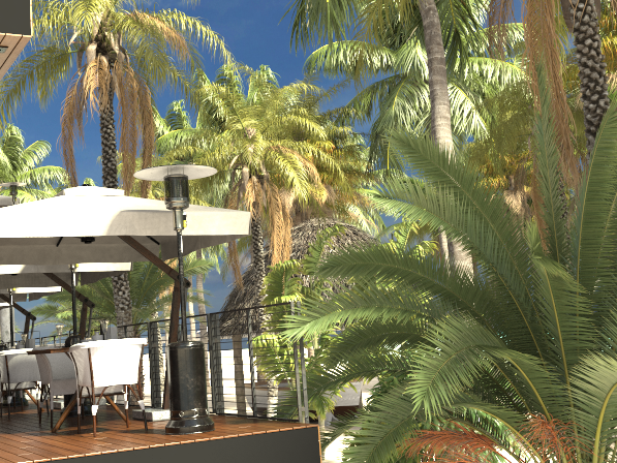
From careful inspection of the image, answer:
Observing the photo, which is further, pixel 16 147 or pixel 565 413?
pixel 16 147

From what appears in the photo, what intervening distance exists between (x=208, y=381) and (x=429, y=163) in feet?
138

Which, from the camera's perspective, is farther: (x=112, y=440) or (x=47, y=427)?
(x=47, y=427)

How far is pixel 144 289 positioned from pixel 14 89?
20.5ft

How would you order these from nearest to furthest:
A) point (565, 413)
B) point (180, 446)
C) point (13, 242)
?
point (180, 446) < point (565, 413) < point (13, 242)

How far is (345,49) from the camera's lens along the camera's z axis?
32.4 m

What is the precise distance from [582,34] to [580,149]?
49.7 ft

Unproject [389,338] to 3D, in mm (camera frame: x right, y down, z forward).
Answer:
(810, 1075, 9262)

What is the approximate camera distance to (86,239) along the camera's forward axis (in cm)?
884

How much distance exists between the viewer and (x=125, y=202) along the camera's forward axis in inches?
333

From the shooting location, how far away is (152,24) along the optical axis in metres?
21.9

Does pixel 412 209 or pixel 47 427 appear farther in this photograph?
pixel 47 427

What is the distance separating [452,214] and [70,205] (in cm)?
330

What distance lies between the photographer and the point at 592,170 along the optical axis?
725 centimetres

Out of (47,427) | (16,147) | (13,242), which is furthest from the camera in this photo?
(16,147)

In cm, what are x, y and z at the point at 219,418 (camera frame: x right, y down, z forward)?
(-83, 174, 859)

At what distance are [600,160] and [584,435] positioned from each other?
247 centimetres

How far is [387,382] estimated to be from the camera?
1438 cm

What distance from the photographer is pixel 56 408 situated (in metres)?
11.8

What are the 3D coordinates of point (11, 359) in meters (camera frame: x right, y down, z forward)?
(-3.44, 1.48, 10.60)

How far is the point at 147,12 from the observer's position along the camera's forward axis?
2292cm

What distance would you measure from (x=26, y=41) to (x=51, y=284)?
23.3 ft

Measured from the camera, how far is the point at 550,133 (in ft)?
26.7
